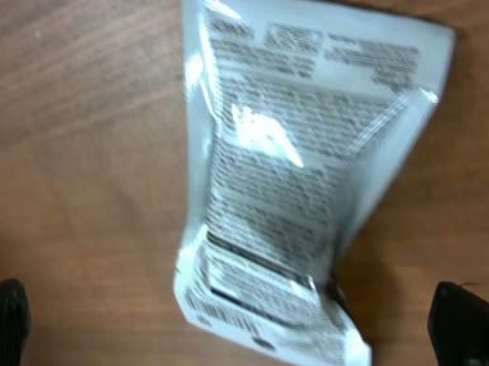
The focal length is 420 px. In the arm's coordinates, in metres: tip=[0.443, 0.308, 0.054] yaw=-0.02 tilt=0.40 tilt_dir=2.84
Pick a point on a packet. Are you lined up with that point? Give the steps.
Packet: pixel (297, 162)
Spot straight below the gripper: (279, 218)
Error right in the image ~ 0.006 m
Error up in the image ~ 0.019 m
Image right, in the arm's axes = (cos(yaw), sin(yaw)) = (cos(-0.02), sin(-0.02)) = (1.000, -0.020)
Image up, in the arm's axes = (-sin(yaw), cos(yaw)) = (0.020, 1.000)
Move = error right * image right + error up * image up = 0.006 * (1.000, -0.020) + 0.019 * (0.020, 1.000) = (0.006, 0.019) m
Target = tip + move = (0.443, 0.308) + (0.006, 0.019) = (0.449, 0.327) m
Length of the move = sqrt(0.006**2 + 0.019**2) = 0.01992 m
Lined up (within 0.02 m)? 0.01992 < 0.02, so yes
